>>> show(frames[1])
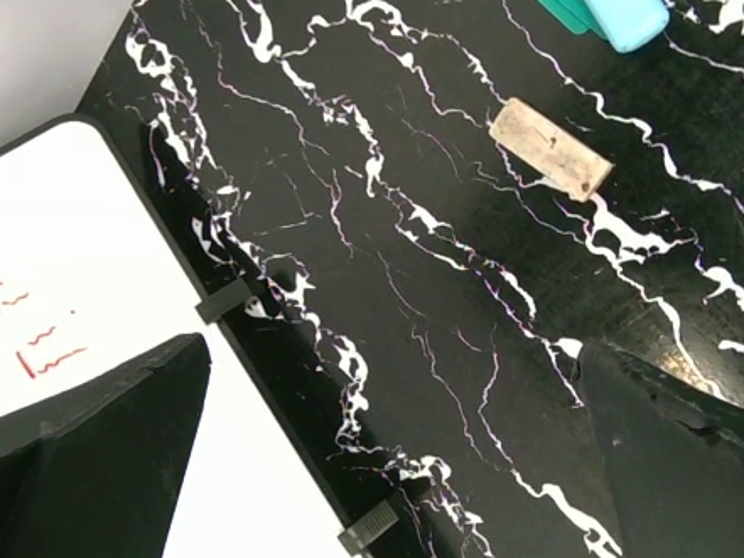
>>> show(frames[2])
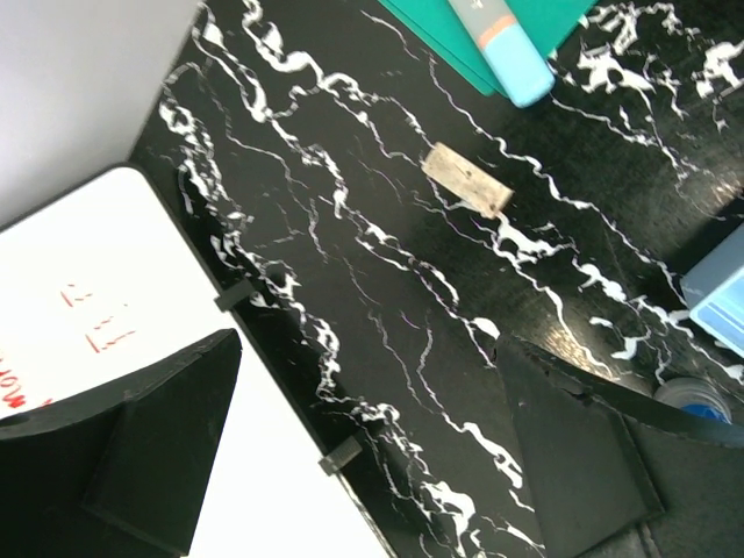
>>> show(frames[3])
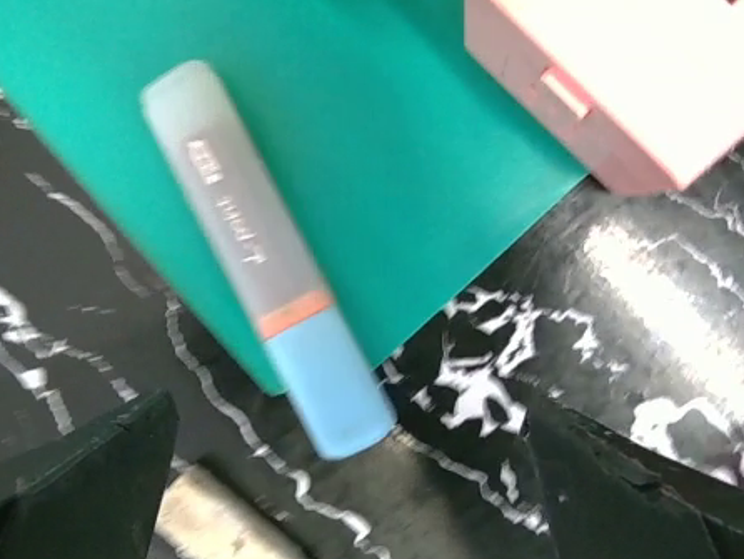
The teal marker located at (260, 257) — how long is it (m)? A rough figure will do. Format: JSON {"value_m": 0.12}
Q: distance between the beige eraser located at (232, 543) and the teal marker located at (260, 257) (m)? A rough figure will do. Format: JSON {"value_m": 0.09}
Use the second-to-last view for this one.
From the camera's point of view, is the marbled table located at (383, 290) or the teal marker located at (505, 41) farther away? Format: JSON {"value": "marbled table"}
